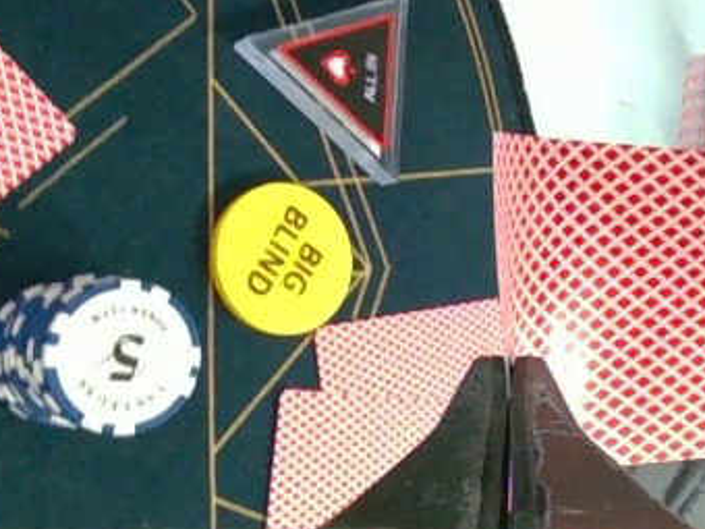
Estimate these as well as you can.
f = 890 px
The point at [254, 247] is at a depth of 29.9 cm.
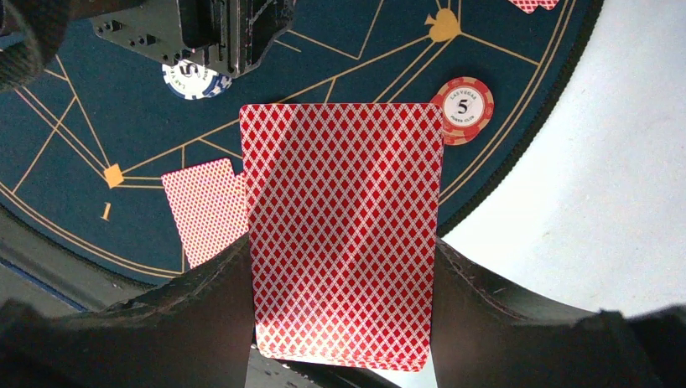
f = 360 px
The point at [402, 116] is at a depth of 10.7 cm.
